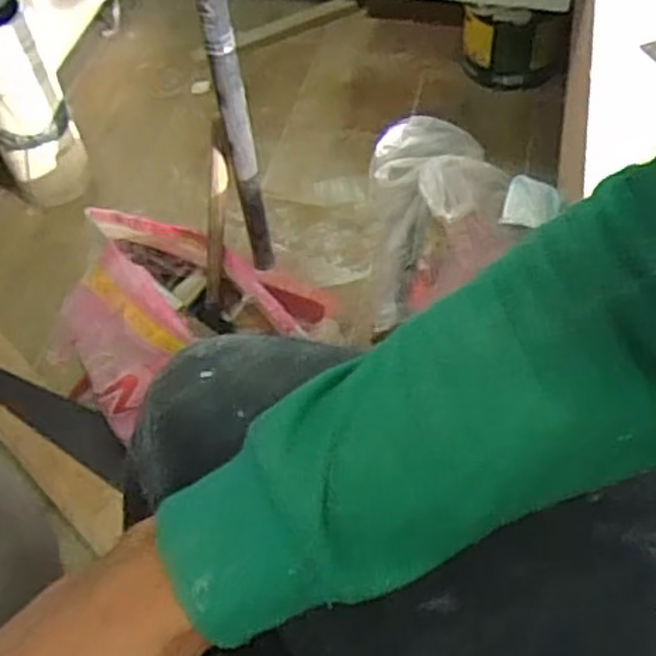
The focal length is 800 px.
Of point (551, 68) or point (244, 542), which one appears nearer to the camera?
point (244, 542)

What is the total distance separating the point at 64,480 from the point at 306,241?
47.6 cm

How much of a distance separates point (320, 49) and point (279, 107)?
186 mm

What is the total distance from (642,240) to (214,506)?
186 mm

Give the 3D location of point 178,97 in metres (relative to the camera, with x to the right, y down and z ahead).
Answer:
(-0.271, -0.416, 1.431)

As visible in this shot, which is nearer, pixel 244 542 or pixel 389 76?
pixel 244 542

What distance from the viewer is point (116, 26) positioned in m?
1.57

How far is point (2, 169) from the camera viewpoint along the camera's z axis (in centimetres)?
127.0

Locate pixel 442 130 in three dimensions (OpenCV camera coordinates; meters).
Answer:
(0.125, -0.216, 0.857)

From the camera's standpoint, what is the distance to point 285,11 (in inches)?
60.94

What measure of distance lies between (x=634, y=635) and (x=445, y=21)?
1305 millimetres

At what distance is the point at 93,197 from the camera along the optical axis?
1262 mm

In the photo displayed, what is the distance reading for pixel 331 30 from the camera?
151.5cm

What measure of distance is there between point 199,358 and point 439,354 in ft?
0.60

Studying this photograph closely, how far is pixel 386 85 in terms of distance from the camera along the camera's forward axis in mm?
1409

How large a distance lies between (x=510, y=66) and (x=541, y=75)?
2.28 inches

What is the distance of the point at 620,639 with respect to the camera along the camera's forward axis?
1.164 ft

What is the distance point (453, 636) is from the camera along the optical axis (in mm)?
361

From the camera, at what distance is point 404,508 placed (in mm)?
299

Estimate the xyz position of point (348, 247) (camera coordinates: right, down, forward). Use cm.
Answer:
(3.1, -12.2, 119.6)

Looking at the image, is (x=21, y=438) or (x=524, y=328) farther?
(x=21, y=438)

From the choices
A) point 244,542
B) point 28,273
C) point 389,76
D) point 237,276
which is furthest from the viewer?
point 389,76

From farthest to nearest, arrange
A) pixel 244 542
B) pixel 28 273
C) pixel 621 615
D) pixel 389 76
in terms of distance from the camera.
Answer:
1. pixel 389 76
2. pixel 28 273
3. pixel 621 615
4. pixel 244 542
